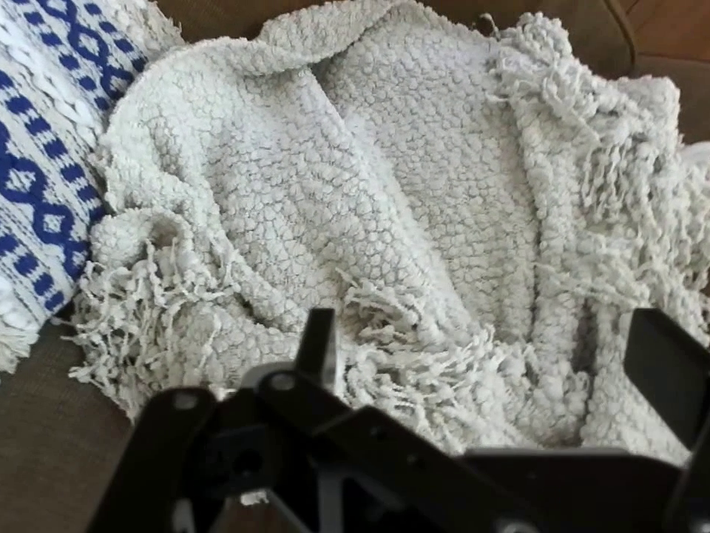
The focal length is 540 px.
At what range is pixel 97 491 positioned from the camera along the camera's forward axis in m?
0.481

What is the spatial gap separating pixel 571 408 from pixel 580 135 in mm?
235

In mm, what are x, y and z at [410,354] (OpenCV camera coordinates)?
(45, 71, 440)

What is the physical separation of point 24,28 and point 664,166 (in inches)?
22.00

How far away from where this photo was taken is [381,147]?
541 millimetres

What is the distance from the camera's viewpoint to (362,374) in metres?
0.432

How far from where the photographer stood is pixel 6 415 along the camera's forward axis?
1.541 feet

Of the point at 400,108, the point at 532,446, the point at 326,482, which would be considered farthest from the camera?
the point at 400,108

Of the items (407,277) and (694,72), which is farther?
(694,72)

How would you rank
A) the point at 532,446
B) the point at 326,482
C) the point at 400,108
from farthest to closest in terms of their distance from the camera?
the point at 400,108 → the point at 532,446 → the point at 326,482

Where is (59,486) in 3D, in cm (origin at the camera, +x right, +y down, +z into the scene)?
(-24.9, 18.6, 46.7)

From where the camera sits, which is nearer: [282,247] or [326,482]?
[326,482]

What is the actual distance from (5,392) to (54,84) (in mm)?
264

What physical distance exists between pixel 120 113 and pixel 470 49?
35.7 cm

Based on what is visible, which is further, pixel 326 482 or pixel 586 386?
pixel 586 386

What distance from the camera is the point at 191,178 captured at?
1.778ft

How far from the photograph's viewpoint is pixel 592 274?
461 millimetres

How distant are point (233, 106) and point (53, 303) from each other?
0.273 meters

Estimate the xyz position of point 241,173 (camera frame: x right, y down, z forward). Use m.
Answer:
(-0.115, -0.094, 0.556)

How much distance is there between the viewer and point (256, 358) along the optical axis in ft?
1.502

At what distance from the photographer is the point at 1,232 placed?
1.369 feet

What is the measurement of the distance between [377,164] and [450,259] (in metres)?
0.130

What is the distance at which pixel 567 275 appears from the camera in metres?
0.454
